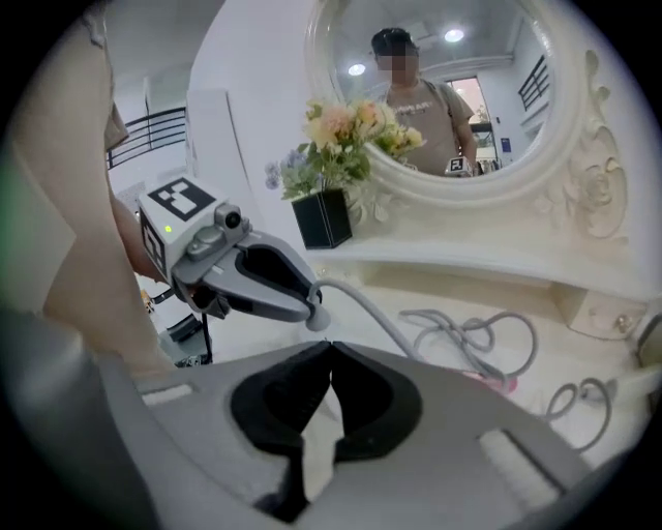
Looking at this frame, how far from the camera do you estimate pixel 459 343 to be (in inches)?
6.01

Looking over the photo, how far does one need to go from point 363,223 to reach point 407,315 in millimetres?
242

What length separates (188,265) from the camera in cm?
11.3

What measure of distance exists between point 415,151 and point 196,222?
45.3cm

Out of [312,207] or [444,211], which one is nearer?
[444,211]

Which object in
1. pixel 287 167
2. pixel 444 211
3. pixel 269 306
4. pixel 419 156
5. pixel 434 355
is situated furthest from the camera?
pixel 287 167

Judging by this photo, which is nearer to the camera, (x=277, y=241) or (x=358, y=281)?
(x=277, y=241)

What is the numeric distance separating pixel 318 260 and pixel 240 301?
0.254 meters

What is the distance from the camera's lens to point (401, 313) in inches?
9.46

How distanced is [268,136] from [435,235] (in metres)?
0.727

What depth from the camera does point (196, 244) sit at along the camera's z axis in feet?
0.377

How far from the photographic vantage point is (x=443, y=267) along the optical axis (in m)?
0.287

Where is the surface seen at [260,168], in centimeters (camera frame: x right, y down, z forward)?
(-36.8, -49.4, 68.9)

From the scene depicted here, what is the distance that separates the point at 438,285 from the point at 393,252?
121 millimetres

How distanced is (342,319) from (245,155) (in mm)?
1031

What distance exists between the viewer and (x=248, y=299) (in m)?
0.122

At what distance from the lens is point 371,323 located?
9.56 inches

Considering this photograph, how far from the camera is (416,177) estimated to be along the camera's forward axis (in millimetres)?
248

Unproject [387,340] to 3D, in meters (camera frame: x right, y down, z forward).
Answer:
(0.080, 0.109, 0.204)

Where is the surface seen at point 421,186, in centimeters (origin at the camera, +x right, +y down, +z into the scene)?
(16.6, -14.3, 24.9)

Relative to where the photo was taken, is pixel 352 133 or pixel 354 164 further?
pixel 354 164

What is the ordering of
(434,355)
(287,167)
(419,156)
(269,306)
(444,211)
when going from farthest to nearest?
(287,167), (419,156), (444,211), (434,355), (269,306)

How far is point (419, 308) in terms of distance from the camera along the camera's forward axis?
239 mm
